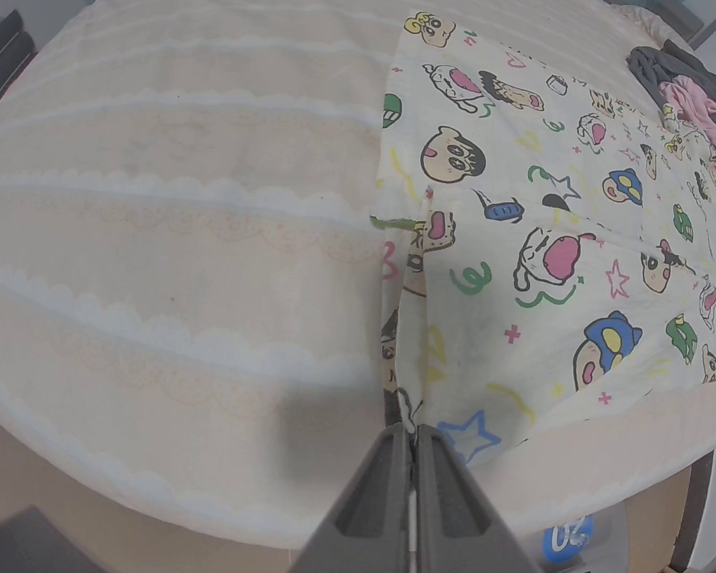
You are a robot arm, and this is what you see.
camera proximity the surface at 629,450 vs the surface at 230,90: surface at 629,450
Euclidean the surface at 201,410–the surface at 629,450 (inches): 9.8
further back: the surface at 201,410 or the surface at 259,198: surface at 259,198
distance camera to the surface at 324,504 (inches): 4.1
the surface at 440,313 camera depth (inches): 4.3
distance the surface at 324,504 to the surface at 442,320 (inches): 3.8
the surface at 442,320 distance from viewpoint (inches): 4.2
